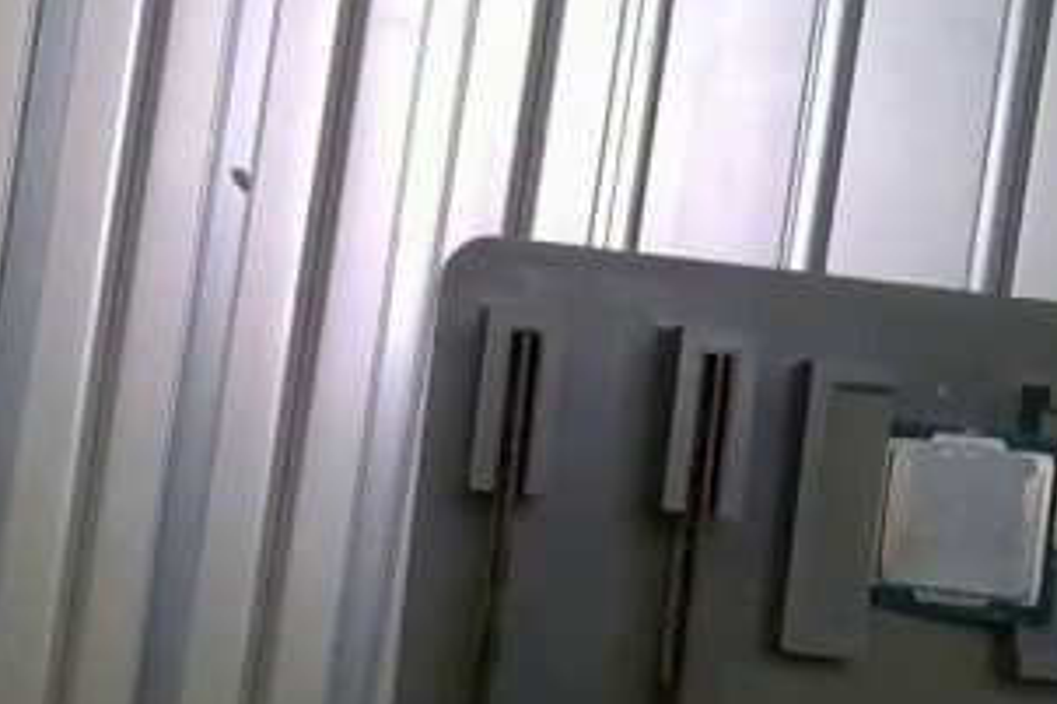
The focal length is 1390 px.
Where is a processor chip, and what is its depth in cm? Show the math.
Pixel: (974, 499)
Endpoints: (961, 614), (978, 433)
Size in the image = √((978 - 961)² + (614 - 433)²) = 182 px
Real size ≈ 3.6 cm
Depth = focal length × real size / size in the image = 1390 × 3.6 / 182 = 27.5 cm
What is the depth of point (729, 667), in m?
0.28
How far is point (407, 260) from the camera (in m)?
0.28
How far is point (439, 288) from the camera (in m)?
0.28
